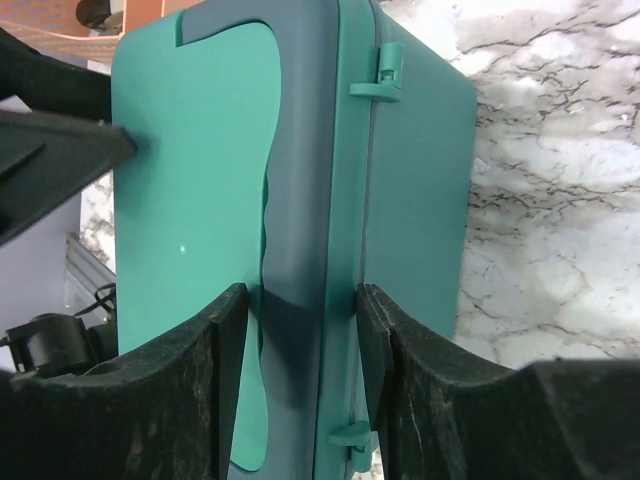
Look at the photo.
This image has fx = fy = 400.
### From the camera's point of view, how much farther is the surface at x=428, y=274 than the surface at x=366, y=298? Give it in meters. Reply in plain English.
Just about 0.076 meters.

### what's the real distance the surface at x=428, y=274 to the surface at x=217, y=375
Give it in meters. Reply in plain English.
Looks like 0.132 meters.

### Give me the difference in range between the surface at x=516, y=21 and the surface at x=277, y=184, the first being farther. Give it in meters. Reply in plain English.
by 0.085 meters

